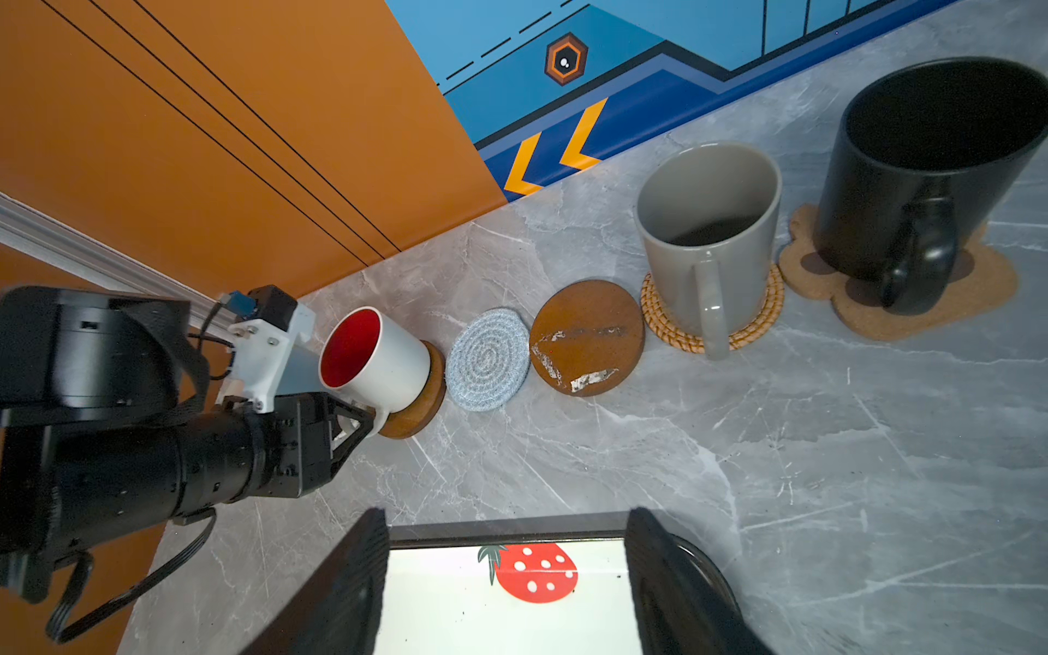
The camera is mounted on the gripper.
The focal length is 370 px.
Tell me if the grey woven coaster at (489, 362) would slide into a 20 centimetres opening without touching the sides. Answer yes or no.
yes

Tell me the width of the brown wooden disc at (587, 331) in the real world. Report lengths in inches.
4.2

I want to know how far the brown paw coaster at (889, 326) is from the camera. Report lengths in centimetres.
24.5

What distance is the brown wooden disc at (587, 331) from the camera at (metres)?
0.342

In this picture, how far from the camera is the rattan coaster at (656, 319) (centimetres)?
32.4

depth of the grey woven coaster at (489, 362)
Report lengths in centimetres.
38.6

